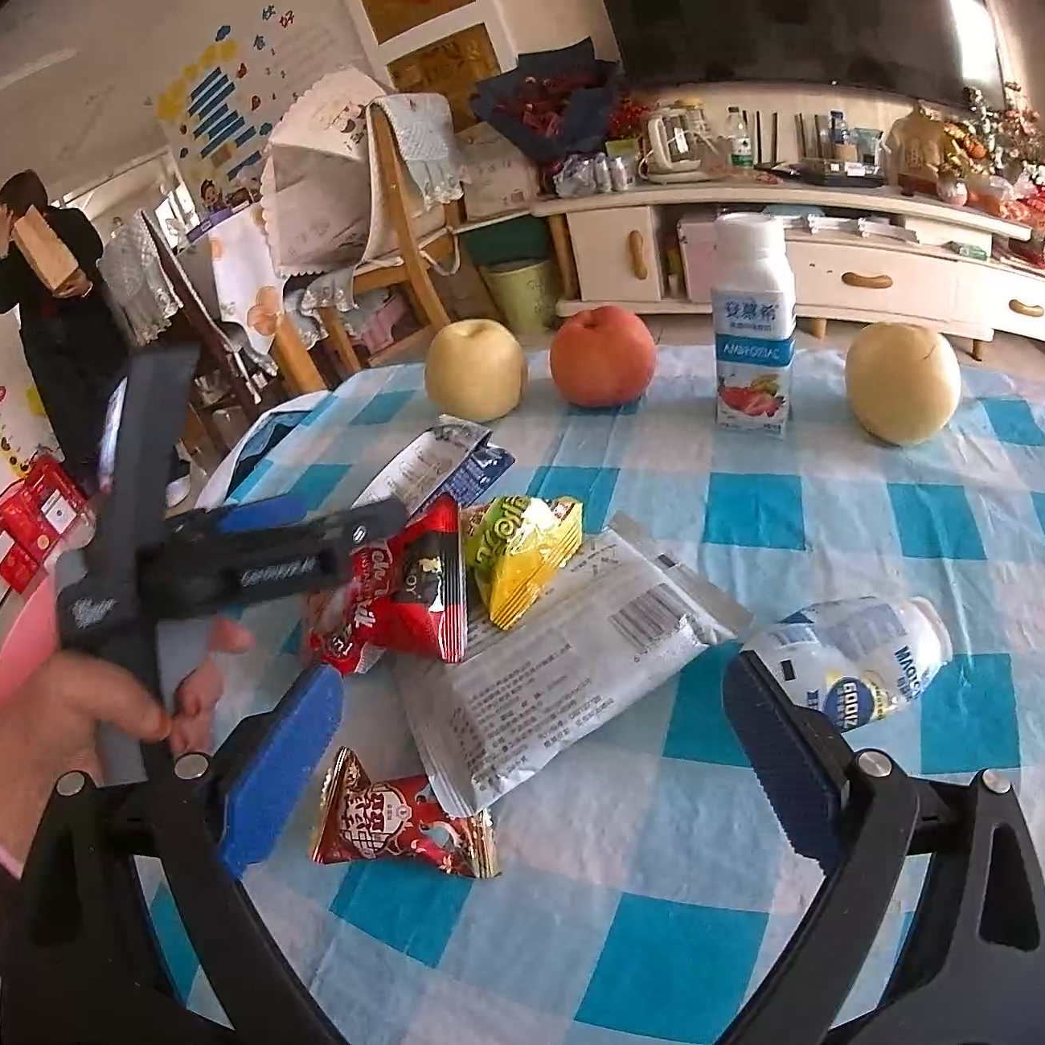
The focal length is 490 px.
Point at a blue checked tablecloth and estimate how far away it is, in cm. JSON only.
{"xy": [764, 515], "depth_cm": 24.4}
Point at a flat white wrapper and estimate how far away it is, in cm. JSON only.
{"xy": [555, 668], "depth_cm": 18.7}
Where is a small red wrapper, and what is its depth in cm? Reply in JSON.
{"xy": [395, 829], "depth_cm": 15.3}
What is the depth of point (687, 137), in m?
0.977
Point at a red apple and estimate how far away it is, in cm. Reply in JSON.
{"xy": [604, 358], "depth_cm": 31.5}
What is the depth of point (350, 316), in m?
1.512
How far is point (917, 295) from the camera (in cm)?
89.3
